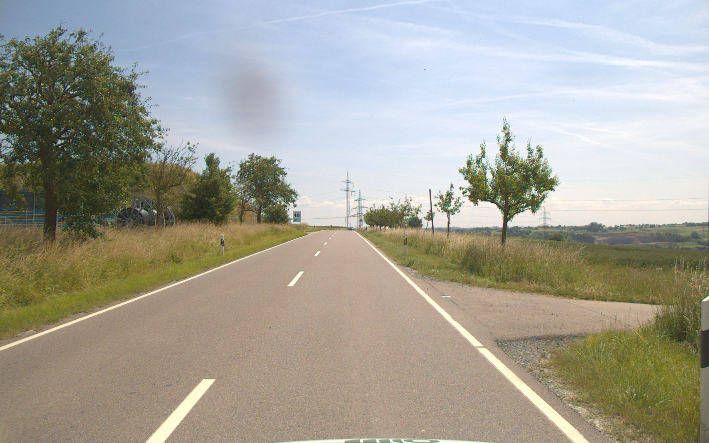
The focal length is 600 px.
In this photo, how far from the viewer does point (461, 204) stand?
104 feet

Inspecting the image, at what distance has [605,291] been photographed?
1397 centimetres

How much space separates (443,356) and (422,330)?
155 cm

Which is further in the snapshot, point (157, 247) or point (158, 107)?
point (157, 247)

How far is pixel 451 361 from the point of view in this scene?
669cm

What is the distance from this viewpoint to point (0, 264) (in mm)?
12217

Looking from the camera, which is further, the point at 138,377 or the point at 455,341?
the point at 455,341

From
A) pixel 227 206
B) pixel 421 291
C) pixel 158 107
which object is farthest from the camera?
pixel 227 206

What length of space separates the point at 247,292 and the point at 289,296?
151 cm

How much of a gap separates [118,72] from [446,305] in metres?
11.9

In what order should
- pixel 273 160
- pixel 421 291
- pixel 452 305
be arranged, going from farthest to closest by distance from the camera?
pixel 273 160 → pixel 421 291 → pixel 452 305

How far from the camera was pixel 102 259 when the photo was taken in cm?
1627

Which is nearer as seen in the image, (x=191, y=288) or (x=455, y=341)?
(x=455, y=341)

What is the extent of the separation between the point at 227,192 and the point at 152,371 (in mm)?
33731

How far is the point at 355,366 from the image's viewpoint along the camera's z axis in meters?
6.44

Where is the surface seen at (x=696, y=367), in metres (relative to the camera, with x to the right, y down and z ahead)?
(3.67, 1.55, 6.51)

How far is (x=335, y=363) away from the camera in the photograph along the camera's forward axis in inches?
257

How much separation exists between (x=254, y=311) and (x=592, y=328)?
5.55 m

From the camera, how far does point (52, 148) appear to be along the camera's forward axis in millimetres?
15365

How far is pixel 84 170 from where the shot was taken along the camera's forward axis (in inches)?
686

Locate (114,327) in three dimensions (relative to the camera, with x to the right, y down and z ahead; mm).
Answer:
(-3658, 1553, 8876)

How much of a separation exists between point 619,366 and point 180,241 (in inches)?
828

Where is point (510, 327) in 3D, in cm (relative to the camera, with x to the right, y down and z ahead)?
(226, 158, 899)
